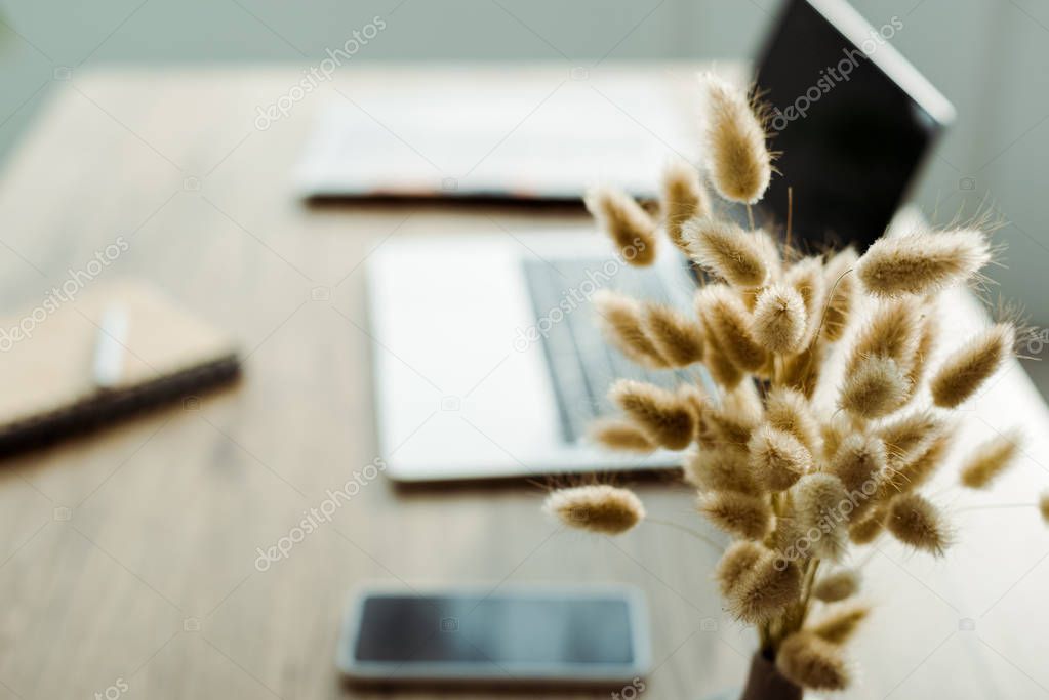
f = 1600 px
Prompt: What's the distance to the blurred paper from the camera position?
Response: 1.219 metres

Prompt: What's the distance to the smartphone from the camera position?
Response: 0.779 metres

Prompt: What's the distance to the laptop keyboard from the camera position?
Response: 0.989 metres

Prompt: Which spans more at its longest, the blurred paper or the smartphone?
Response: the blurred paper

